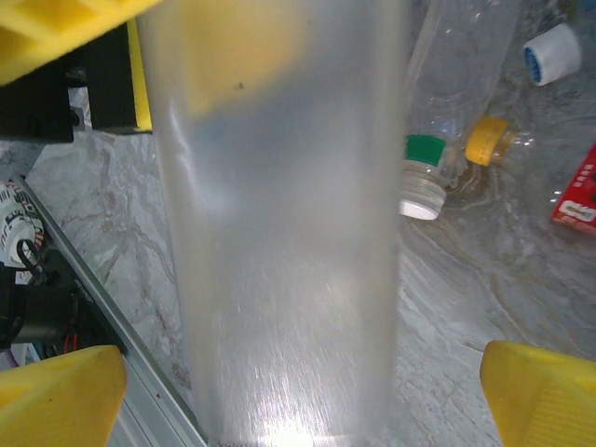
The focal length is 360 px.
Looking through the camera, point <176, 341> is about 35.6cm away.
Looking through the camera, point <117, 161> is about 47.1cm away.
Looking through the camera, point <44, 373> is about 7.5cm away.
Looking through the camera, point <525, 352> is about 8.1cm away.
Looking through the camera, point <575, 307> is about 22.1cm away.
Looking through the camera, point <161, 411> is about 34.3cm away.
